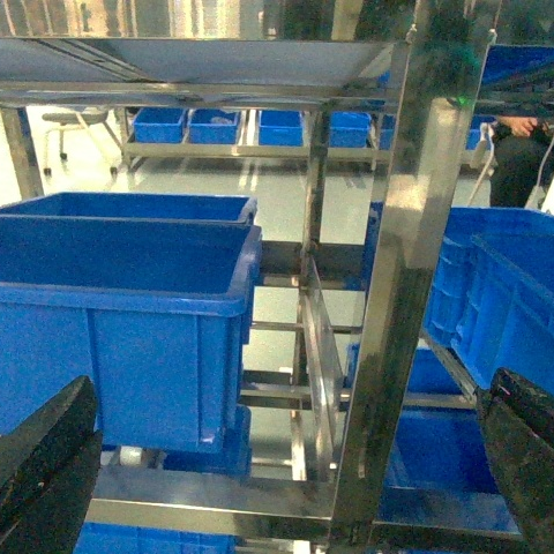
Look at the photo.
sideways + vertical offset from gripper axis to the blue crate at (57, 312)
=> left by 182 millimetres, then down by 159 millimetres
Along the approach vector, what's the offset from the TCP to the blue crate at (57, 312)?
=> approx. 273 millimetres
